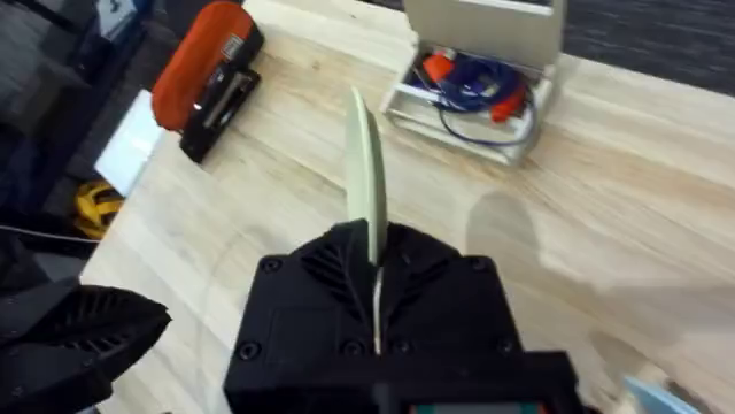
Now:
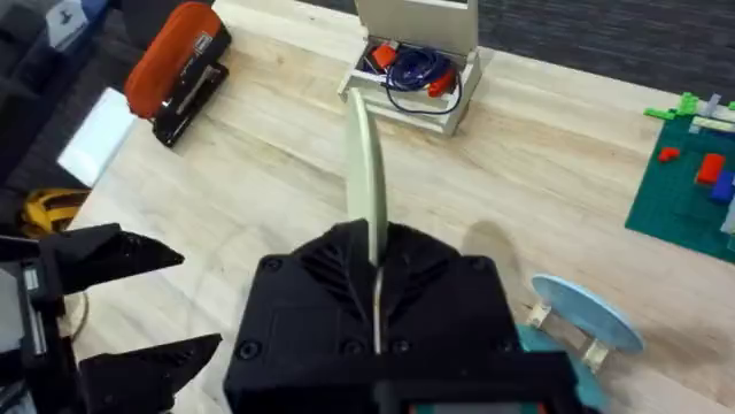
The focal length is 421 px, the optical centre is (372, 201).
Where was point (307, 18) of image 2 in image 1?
[349, 17]
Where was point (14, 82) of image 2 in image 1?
[70, 70]
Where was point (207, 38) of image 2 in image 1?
[237, 41]
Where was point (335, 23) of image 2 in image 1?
[382, 23]
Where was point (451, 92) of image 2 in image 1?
[520, 116]
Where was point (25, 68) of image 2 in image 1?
[80, 57]
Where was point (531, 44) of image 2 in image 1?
[603, 26]
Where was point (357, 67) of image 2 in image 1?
[404, 80]
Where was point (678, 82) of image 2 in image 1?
out of view
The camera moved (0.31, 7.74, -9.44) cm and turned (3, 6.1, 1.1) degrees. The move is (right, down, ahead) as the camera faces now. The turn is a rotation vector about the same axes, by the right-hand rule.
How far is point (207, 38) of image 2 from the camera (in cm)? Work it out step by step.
Match in image 1: (237, 41)
Lens distortion: small
With the camera's turn undone = (237, 41) rotated by (-3, -6.1, -1.1) degrees = (186, 63)
Shift in y = 63 - 38 = 25 px
Pixels from centre = 63 - 201 = -138 px
Depth = (focal length * move down - pixels from centre * move ahead) / shift = (421 * 7.74 - (-138) * (-9.44)) / 25 = (3258.54 - 1302.72) / 25 = 1955.82 / 25 = 78.2 cm
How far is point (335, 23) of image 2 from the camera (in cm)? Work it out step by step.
Match in image 1: (382, 23)
Lens distortion: small
With the camera's turn undone = (382, 23) rotated by (-3, -6.1, -1.1) degrees = (334, 48)
Shift in y = 48 - 23 = 25 px
Pixels from centre = 48 - 201 = -153 px
Depth = (focal length * move down - pixels from centre * move ahead) / shift = (421 * 7.74 - (-153) * (-9.44)) / 25 = (3258.54 - 1444.32) / 25 = 1814.22 / 25 = 72.6 cm
